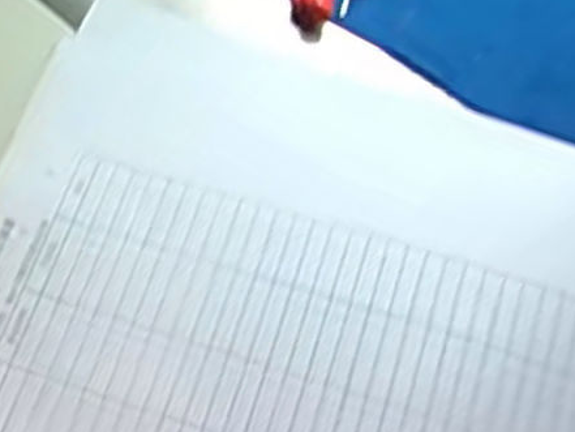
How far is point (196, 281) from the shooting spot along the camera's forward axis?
0.412m

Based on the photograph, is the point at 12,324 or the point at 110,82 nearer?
the point at 12,324

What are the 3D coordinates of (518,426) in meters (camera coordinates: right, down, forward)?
(0.086, 0.080, 0.403)

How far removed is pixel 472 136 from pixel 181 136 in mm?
127

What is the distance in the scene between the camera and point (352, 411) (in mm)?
393

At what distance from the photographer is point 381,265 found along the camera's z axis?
16.47 inches

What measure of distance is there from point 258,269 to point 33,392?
101 mm

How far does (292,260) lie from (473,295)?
7.2 centimetres

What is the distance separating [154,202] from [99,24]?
0.307ft

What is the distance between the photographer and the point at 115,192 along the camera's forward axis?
16.87 inches

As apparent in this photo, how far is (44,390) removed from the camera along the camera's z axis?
383 millimetres

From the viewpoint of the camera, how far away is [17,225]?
0.417 metres

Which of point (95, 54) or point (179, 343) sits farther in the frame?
point (95, 54)

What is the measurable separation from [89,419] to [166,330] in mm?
47

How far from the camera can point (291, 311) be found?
0.408 metres

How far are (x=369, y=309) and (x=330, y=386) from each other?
35 millimetres

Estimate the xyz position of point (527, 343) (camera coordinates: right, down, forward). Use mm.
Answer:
(92, 50, 416)

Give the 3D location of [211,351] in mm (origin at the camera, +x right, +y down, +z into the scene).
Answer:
(-29, 53, 399)

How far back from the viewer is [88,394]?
0.385 meters

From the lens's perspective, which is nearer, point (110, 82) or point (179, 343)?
point (179, 343)

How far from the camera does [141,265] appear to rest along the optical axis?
16.32 inches
